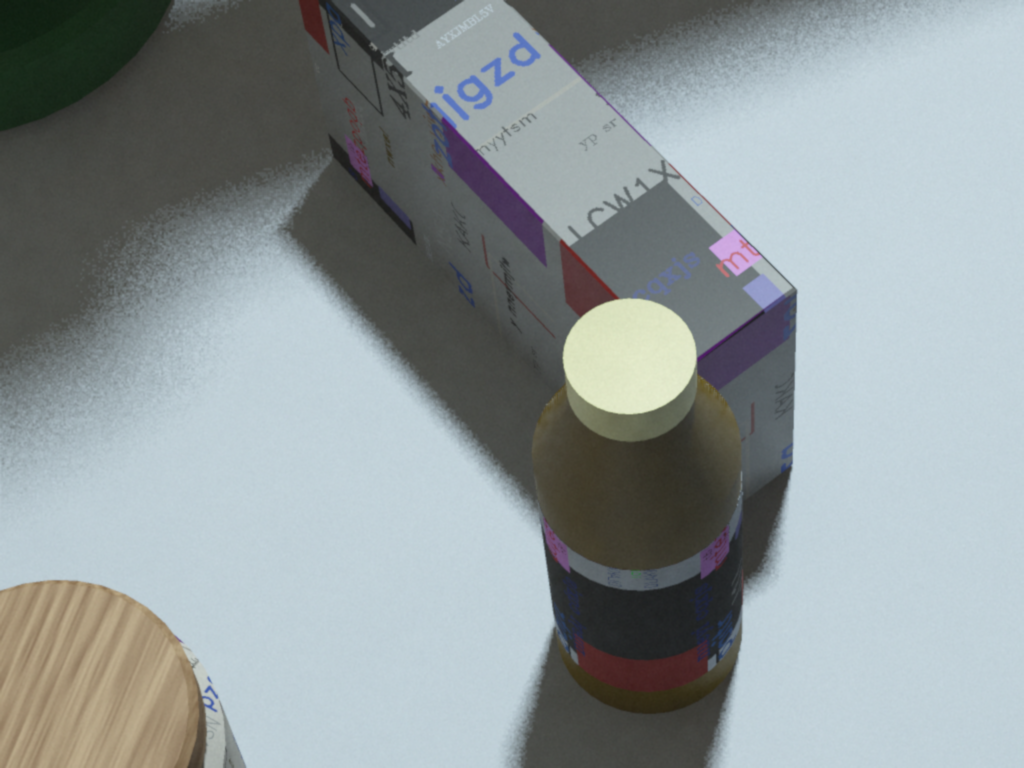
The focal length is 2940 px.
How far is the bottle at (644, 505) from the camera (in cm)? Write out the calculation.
Real size ≈ 4.9 cm
Endpoints: (538, 507), (741, 505)
Size in the image = √((741 − 538)² + (507 − 505)²) = 203 px
Depth = focal length × real size / size in the image = 2940 × 4.9 / 203 = 71.0 cm
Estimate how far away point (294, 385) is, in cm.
83.5
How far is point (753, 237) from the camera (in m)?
0.849
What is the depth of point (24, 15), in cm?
86.3
